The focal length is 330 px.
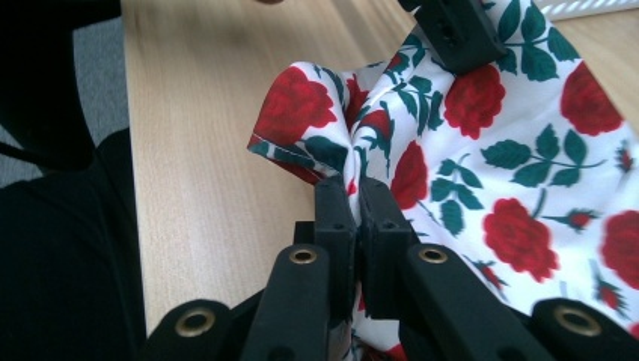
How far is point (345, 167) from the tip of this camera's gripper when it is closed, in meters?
0.017

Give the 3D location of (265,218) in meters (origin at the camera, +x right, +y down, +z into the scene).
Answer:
(-0.026, 0.019, 0.161)

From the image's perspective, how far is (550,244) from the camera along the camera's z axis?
0.159m

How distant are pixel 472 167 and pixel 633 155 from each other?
0.064 metres

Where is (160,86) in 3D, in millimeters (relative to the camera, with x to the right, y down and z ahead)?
(-95, -56, 196)

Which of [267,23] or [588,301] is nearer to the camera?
[588,301]

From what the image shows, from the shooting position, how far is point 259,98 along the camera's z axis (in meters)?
0.198

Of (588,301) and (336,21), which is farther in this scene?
(336,21)

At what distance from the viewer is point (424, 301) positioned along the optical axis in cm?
5.9

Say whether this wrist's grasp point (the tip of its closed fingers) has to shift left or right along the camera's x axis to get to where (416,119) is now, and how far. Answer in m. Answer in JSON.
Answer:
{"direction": "right", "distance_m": 0.035}

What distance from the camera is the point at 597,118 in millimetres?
142

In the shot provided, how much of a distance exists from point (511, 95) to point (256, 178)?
12.7cm

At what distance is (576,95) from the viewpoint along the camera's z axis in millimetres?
140

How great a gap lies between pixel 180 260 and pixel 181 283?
1.0cm

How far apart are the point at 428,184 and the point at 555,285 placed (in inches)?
2.80

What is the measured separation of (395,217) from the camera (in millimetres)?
78

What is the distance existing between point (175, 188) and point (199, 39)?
11.3 centimetres

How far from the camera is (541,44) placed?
5.15 inches

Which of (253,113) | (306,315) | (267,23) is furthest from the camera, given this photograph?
(267,23)

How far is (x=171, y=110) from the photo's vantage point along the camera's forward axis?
0.188 meters

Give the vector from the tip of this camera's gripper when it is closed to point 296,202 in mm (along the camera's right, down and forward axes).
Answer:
(-20, 5, 55)

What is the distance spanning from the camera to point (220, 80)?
20.3 cm

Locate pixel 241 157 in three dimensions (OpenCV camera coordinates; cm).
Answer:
(-4.2, -1.2, 17.7)

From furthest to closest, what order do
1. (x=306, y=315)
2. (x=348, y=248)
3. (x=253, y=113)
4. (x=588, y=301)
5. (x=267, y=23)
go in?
(x=267, y=23), (x=253, y=113), (x=588, y=301), (x=348, y=248), (x=306, y=315)

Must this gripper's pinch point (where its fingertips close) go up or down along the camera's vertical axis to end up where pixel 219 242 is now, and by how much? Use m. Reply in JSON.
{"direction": "down", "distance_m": 0.023}

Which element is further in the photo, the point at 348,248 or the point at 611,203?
the point at 611,203
